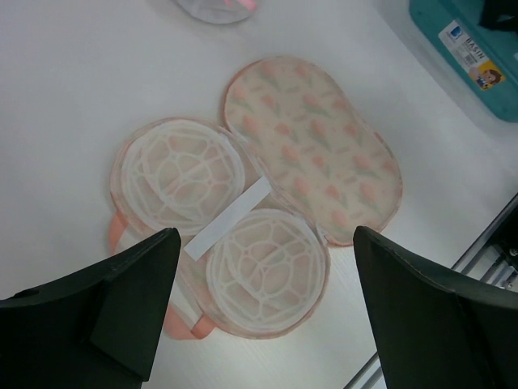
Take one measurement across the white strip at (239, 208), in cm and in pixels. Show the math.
True size: about 14.1 cm
Endpoints: (188, 255), (268, 182)
Apparent size = sqrt((268 - 188)^2 + (255 - 182)^2) = 108 px
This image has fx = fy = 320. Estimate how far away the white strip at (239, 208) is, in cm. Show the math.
Depth = focal length * true size / apparent size = 320 * 14.1 / 108 = 41.8 cm
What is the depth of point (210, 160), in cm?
43.0
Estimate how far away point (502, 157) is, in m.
0.54
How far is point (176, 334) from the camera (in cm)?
37.9
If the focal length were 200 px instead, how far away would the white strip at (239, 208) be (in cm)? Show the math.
Depth = focal length * true size / apparent size = 200 * 14.1 / 108 = 26.1 cm
